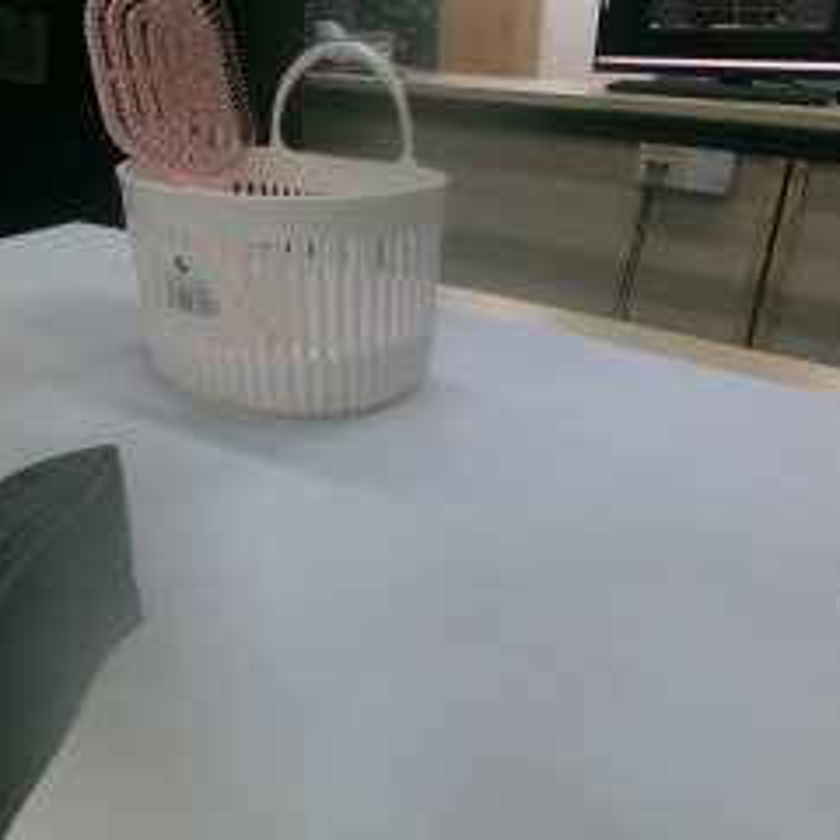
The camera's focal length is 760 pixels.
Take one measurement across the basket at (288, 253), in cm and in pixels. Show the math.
True size ≈ 14.0 cm
Opposite edges: (138, 267), (444, 207)
Apparent size = √((444 - 138)² + (267 - 207)²) = 312 px
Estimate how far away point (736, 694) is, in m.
0.21
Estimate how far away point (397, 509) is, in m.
0.29
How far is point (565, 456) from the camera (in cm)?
32.7
